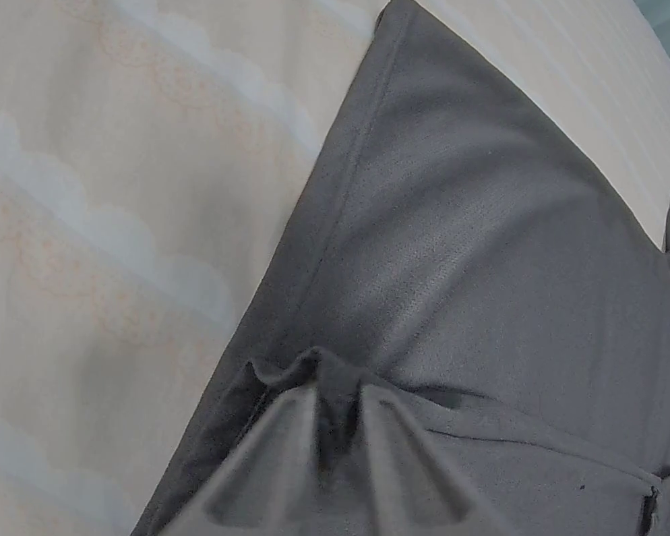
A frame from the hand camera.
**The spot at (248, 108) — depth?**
That's 4.9 in.

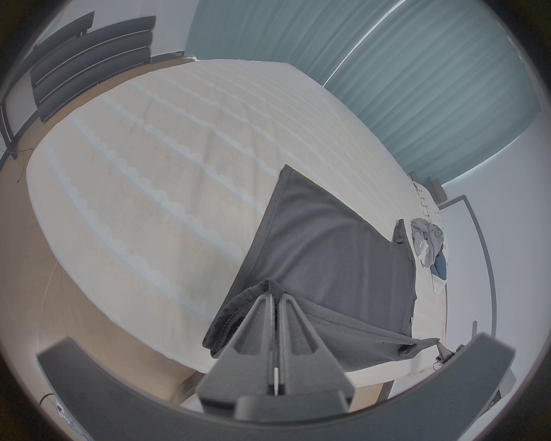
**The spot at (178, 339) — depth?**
That's 4.3 in.

